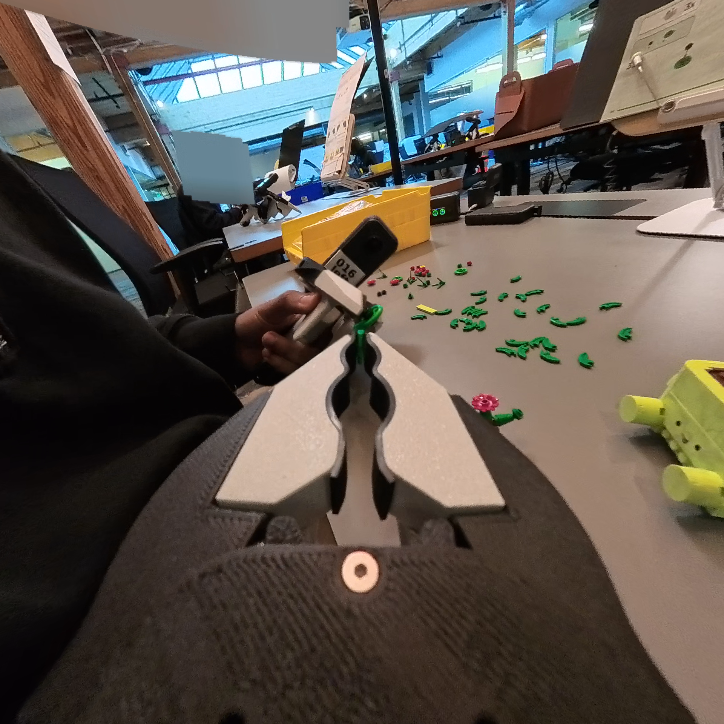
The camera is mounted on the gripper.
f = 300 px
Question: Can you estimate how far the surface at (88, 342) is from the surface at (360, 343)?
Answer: Approx. 19cm

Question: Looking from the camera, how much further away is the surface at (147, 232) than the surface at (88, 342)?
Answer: Approx. 142cm

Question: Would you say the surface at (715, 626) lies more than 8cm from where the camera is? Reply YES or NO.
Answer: YES

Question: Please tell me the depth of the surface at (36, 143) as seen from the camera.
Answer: Approx. 419cm

